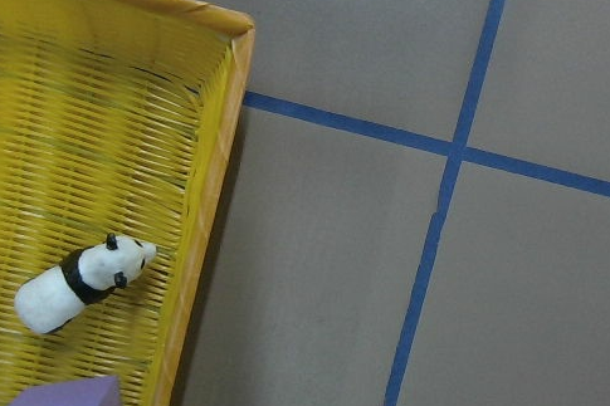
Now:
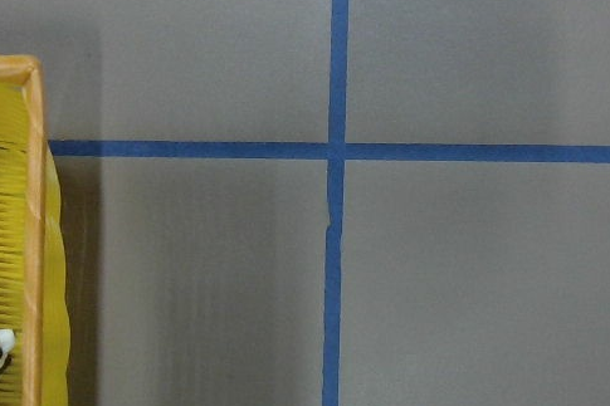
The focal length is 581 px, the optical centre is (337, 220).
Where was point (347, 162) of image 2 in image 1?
[464, 163]
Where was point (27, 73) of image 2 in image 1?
[244, 29]
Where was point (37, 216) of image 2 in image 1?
[224, 156]
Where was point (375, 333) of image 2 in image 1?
[451, 310]
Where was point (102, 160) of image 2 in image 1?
[251, 110]
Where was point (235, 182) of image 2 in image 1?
[364, 157]
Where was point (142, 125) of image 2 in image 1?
[294, 87]
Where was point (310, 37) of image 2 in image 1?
[457, 47]
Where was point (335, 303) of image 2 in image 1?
[424, 278]
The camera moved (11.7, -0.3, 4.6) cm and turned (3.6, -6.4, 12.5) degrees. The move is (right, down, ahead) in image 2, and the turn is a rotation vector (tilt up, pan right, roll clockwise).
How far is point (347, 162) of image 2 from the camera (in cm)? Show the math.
Match in image 1: (464, 163)
Lens distortion: small
Without the rotation = (464, 163) rotated by (-3.6, 6.4, -12.5) degrees = (521, 164)
Parallax in x = 521 − 347 = 174 px
Pixels from centre = 521 − 337 = 184 px
Depth = (focal length × move right − pixels from centre × move ahead) ÷ parallax = (581 × 11.7 − 184 × 4.6) ÷ 174 = (6797.7 − 846.4) ÷ 174 = 5951.3 ÷ 174 = 34.2 cm
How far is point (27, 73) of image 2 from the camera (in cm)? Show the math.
Match in image 1: (244, 29)
Lens distortion: small
Without the rotation = (244, 29) rotated by (-3.6, 6.4, -12.5) degrees = (276, 88)
Parallax in x = 276 − 27 = 249 px
Pixels from centre = 276 − 337 = -61 px
Depth = (focal length × move right − pixels from centre × move ahead) ÷ parallax = (581 × 11.7 − (-61) × 4.6) ÷ 249 = (6797.7 − (-280.6)) ÷ 249 = 7078.3 ÷ 249 = 28.4 cm
